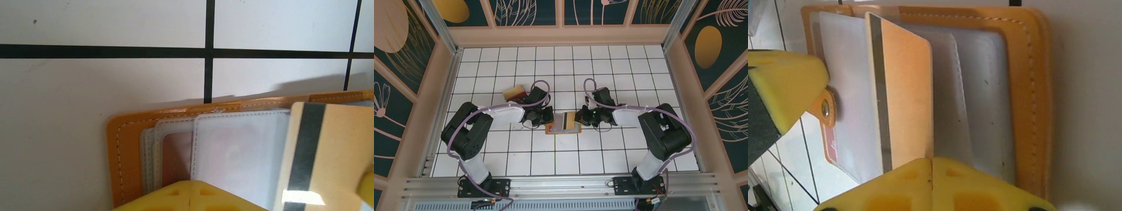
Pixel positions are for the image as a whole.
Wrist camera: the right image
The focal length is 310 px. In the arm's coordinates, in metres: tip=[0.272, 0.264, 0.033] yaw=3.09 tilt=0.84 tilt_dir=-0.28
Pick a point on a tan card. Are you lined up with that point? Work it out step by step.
Tan card: at (906, 98)
Spot straight below the gripper: (966, 154)
Offset right in the picture ≈ -0.020 m
Offset up in the picture ≈ 0.017 m
Picture right, in the arm's axes = (cos(yaw), sin(yaw)) = (cos(3.09), sin(3.09)) = (-0.999, 0.052)
Picture up, in the arm's axes = (-sin(yaw), cos(yaw)) = (-0.052, -0.999)
Move = offset right * picture right + offset up * picture up = -0.020 * (-0.999, 0.052) + 0.017 * (-0.052, -0.999) = (0.019, -0.018) m
Goal = tip + move = (0.272, 0.264) + (0.019, -0.018) = (0.291, 0.246) m
Distance to move = sqrt(0.019^2 + (-0.018)^2) = 0.026 m
Lined up (within 0.02 m)? 0.026 >= 0.02, so no
